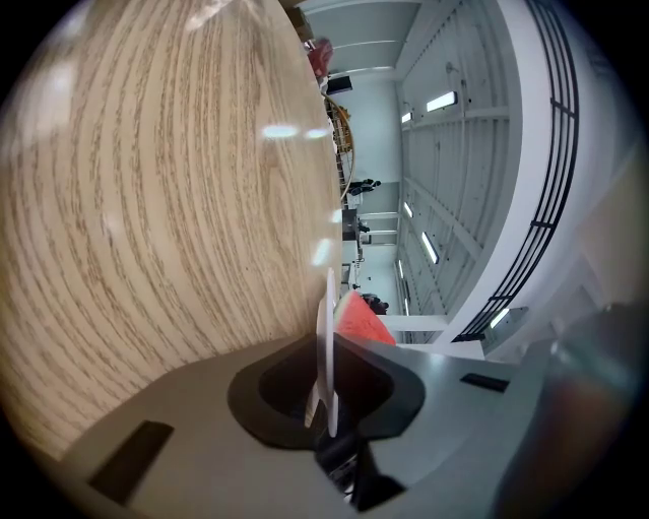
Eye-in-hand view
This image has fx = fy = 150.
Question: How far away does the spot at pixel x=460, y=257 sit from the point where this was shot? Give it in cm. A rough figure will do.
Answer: Looking through the camera, the spot at pixel x=460, y=257 is about 221 centimeters away.

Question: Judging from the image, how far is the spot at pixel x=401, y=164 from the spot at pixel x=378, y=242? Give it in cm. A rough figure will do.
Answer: The direct distance between the spot at pixel x=401, y=164 and the spot at pixel x=378, y=242 works out to 315 centimeters.

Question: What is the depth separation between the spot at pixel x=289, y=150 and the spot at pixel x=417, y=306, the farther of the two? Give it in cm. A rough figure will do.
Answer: From the viewpoint, the spot at pixel x=417, y=306 is farther than the spot at pixel x=289, y=150 by approximately 371 centimeters.

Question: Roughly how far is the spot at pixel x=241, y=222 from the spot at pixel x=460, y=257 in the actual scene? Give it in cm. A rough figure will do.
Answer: The vector from the spot at pixel x=241, y=222 to the spot at pixel x=460, y=257 has a length of 326 centimeters.

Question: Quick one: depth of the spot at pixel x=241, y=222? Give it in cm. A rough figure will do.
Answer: In camera coordinates, the spot at pixel x=241, y=222 has a depth of 6 centimeters.

